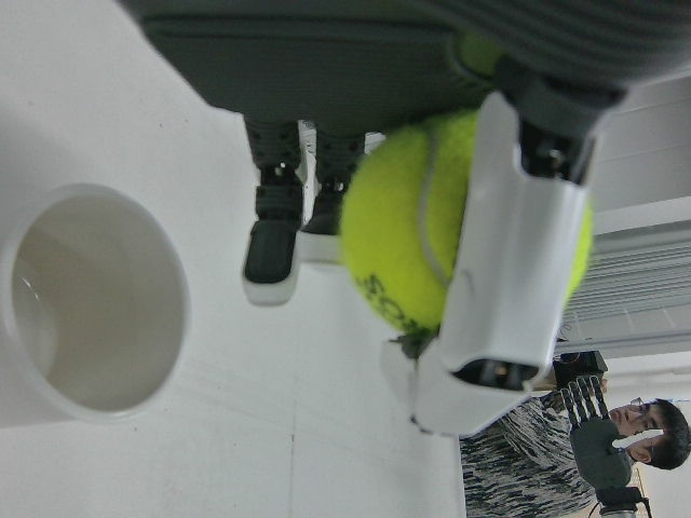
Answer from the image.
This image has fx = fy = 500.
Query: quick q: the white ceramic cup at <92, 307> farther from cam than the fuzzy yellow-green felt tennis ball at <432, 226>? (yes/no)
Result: Yes.
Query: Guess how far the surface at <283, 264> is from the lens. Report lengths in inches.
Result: Roughly 7.5 inches.
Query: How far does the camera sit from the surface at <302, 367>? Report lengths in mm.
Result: Roughly 571 millimetres.
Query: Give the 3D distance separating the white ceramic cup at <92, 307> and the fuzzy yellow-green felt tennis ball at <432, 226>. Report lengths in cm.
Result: Roughly 22.2 centimetres.
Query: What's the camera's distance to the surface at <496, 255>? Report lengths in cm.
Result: Roughly 8.8 centimetres.
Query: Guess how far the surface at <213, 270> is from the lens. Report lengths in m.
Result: Roughly 0.431 metres.
